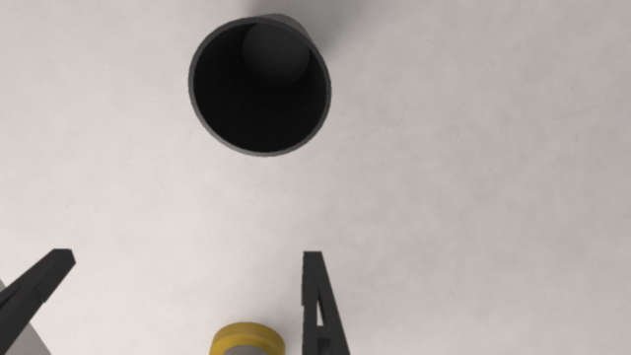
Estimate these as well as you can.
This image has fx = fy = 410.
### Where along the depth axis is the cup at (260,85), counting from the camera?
Looking through the camera, the cup at (260,85) is about 33 centimeters away.

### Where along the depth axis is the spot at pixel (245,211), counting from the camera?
Looking through the camera, the spot at pixel (245,211) is about 40 centimeters away.

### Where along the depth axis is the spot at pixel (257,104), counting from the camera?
Looking through the camera, the spot at pixel (257,104) is about 31 centimeters away.

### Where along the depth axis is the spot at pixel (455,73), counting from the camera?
Looking through the camera, the spot at pixel (455,73) is about 33 centimeters away.

